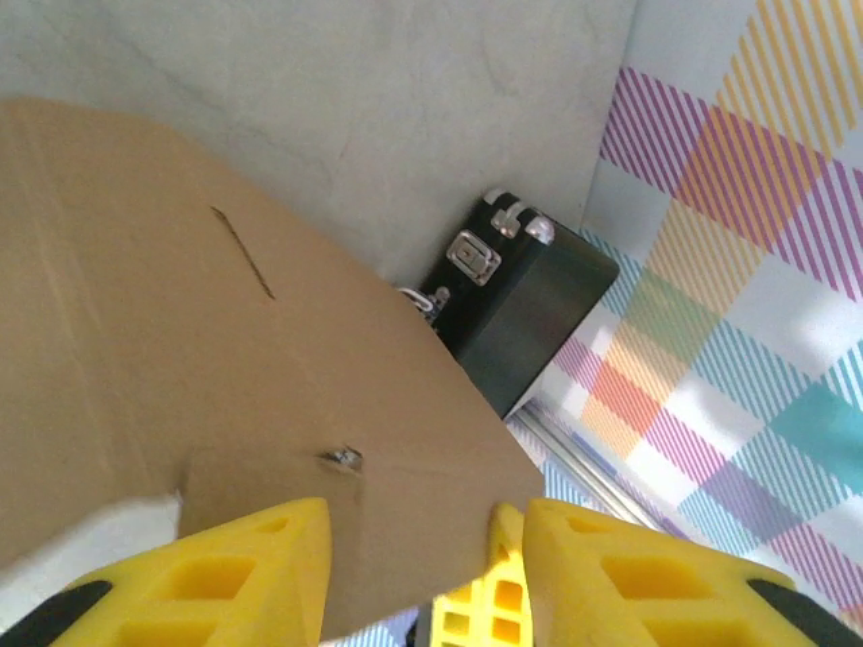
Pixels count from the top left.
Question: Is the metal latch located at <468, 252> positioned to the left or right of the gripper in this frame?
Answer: right

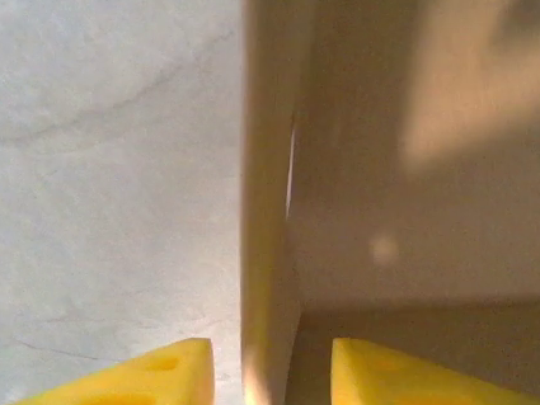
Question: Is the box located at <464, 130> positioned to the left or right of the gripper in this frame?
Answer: right

